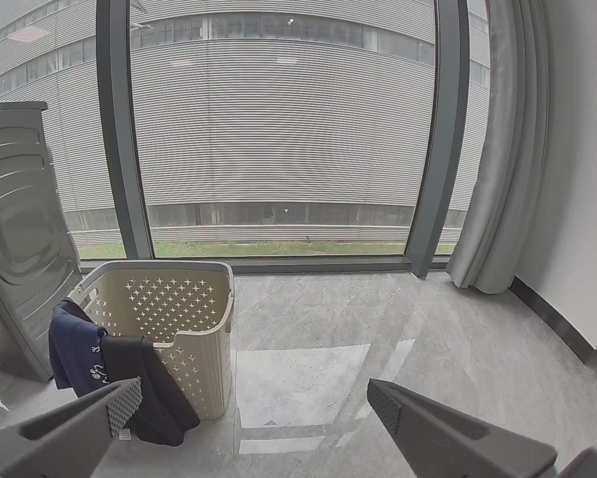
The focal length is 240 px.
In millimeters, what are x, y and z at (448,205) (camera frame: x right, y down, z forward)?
(770, -178, 1180)

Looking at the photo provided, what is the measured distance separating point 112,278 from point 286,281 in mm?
792

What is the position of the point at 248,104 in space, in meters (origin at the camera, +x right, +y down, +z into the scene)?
(-0.193, -0.582, 0.967)

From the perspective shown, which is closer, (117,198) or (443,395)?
(443,395)

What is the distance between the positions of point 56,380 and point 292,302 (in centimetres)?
87.8

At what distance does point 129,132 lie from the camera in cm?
83.8

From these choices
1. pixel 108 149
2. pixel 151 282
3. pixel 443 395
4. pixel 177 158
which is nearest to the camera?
pixel 151 282

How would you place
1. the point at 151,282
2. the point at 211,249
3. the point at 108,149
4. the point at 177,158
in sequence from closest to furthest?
the point at 151,282 < the point at 108,149 < the point at 177,158 < the point at 211,249

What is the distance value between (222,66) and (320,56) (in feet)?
1.379

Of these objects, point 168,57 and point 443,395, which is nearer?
point 443,395

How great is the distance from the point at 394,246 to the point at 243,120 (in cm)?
106.7

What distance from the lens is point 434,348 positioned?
0.846 m

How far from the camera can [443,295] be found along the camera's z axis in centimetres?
119.4

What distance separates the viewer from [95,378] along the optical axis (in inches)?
12.88

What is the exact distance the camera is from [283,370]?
27.65 inches

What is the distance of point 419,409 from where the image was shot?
0.070 meters

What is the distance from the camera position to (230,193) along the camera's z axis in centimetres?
111.0

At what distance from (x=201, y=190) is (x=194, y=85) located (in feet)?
1.539

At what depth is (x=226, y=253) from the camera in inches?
48.29

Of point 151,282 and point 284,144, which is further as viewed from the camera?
point 284,144

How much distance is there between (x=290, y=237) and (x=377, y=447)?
980 millimetres

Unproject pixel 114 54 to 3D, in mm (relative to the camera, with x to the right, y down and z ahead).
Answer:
(-659, -746, 642)

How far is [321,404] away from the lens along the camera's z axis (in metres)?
0.607
